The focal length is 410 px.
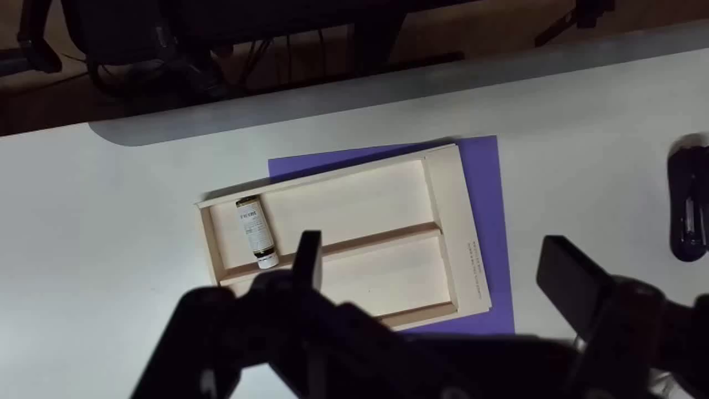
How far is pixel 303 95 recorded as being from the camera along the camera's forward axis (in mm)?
451

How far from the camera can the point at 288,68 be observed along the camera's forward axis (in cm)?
108.6

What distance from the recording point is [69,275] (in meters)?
0.455

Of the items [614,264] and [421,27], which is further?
[421,27]

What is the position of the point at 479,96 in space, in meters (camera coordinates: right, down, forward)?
(0.139, -0.118, 0.460)

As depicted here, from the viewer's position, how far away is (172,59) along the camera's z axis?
0.442 metres

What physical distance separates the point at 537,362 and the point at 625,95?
19.35 inches

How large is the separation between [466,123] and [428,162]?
0.214 ft

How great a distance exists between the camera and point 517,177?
18.51 inches

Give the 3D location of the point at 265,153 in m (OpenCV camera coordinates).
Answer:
(-0.102, -0.053, 0.454)

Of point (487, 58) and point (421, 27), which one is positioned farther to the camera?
point (421, 27)

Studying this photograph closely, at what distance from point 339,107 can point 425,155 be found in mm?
110

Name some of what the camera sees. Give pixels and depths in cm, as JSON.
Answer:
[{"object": "black stapler", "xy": [688, 205], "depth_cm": 45.9}, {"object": "table", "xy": [581, 165], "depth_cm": 47.3}, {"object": "pale tray", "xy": [462, 239], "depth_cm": 45.8}]

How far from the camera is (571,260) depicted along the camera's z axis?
5.42 inches

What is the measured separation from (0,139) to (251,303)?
49.4cm

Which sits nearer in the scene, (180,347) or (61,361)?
(180,347)

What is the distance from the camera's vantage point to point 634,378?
74 mm

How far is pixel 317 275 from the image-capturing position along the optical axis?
139 mm
